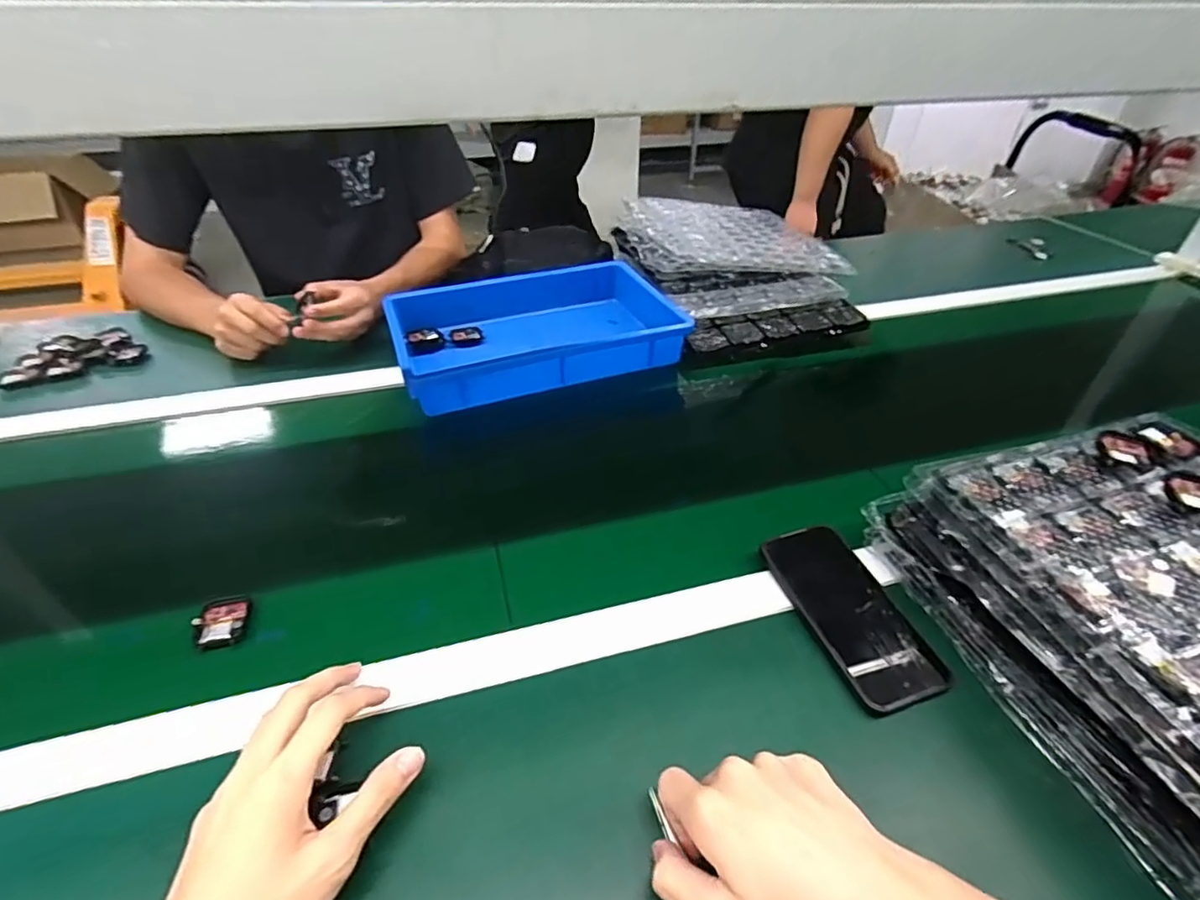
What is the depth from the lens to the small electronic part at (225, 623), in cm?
46.6
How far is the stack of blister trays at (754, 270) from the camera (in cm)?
91.2
